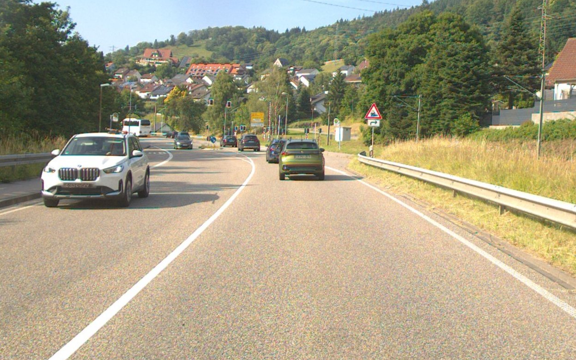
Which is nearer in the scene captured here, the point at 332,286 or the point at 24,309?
the point at 24,309

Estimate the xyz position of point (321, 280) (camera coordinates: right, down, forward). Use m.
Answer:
(0.37, 1.05, 8.32)

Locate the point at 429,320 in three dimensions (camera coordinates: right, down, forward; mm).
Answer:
(1195, 1130, 6309)

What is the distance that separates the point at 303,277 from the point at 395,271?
1094 millimetres

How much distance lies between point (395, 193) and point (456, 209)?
598 centimetres

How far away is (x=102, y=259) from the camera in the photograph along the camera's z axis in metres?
9.81

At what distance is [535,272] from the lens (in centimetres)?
866

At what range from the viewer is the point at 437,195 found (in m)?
17.7

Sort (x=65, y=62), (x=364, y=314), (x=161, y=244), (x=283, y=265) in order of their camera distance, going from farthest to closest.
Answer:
(x=65, y=62)
(x=161, y=244)
(x=283, y=265)
(x=364, y=314)

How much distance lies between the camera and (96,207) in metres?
17.1

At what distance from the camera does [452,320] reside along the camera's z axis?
21.0 ft

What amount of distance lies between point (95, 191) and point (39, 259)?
8143 millimetres

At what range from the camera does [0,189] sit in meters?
20.0

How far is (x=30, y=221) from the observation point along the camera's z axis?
14.5 metres

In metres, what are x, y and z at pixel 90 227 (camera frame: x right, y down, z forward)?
(-3.42, 0.77, 13.35)

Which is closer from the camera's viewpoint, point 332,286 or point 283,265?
point 332,286

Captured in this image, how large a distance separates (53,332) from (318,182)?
21064mm

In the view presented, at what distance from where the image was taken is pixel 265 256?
9.94 m

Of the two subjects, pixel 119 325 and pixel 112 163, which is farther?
pixel 112 163

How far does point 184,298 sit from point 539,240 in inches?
203

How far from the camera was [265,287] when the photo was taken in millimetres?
7931

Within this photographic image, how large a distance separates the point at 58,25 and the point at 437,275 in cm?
6151

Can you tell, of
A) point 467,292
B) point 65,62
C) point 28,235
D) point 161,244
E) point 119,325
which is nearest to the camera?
point 119,325
